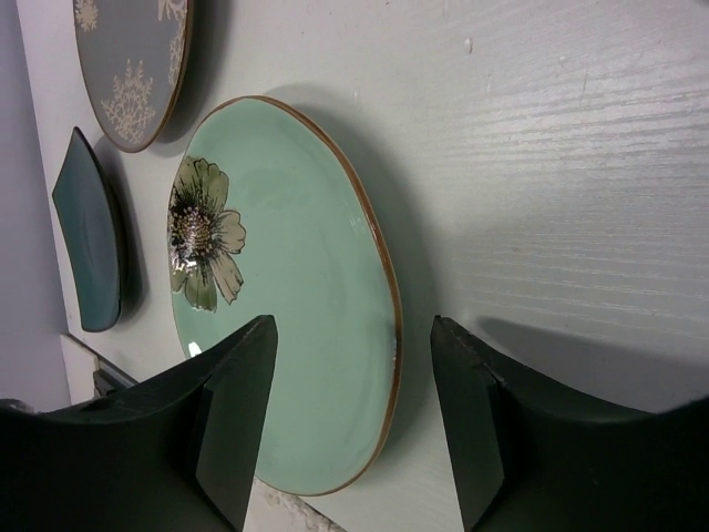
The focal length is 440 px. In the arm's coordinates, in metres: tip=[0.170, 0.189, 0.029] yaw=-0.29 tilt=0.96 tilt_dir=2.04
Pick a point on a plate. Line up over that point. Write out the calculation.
Plate: pixel (274, 233)
Going straight down, the gripper lands at: (401, 307)
Error right in the picture ≈ -0.089 m
Error up in the picture ≈ 0.019 m
Picture right, in the arm's axes = (cos(yaw), sin(yaw)) = (cos(-0.29), sin(-0.29)) = (0.958, -0.286)
Picture up, in the arm's axes = (-sin(yaw), cos(yaw)) = (0.286, 0.958)
Move = error right * picture right + error up * picture up = -0.089 * (0.958, -0.286) + 0.019 * (0.286, 0.958) = (-0.080, 0.044) m
Goal = tip + move = (0.170, 0.189) + (-0.080, 0.044) = (0.090, 0.233) m
Length of the move = sqrt((-0.080)^2 + 0.044^2) = 0.091 m
Lined up already (within 0.02 m)? 0.091 >= 0.02, so no
